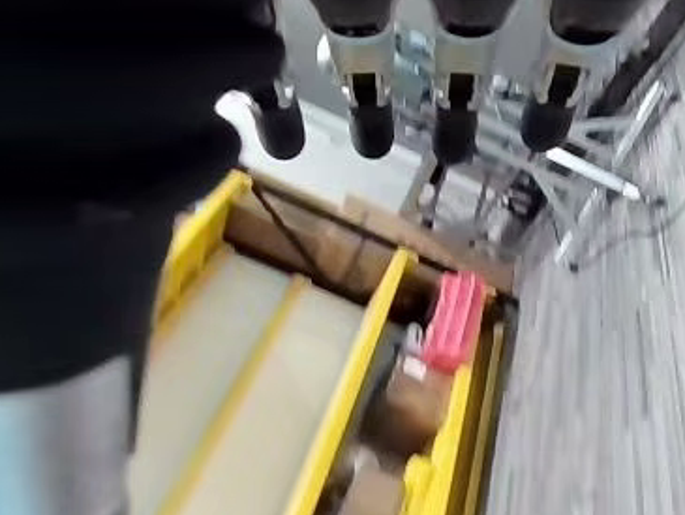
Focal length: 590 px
Estimate how far from the lens the surface at column 27, row 442 is.
[a] 1.3 inches [b] 2.6 inches
b
the surface at column 502, row 14 or the surface at column 60, row 406 nearer to camera
[a] the surface at column 60, row 406 [b] the surface at column 502, row 14
a
How far away from the viewer does the surface at column 376, row 124 sit?
[a] 29.7 inches [b] 14.4 inches [c] 61.2 inches [d] 7.0 inches
d
From this vantage point, how far off is the surface at column 473, row 14?
[a] 21.6 inches [b] 12.9 inches [c] 4.6 inches [d] 7.7 inches
c
The surface at column 494, row 482 is less than 200 inches from camera, true?
[a] Yes [b] No
a
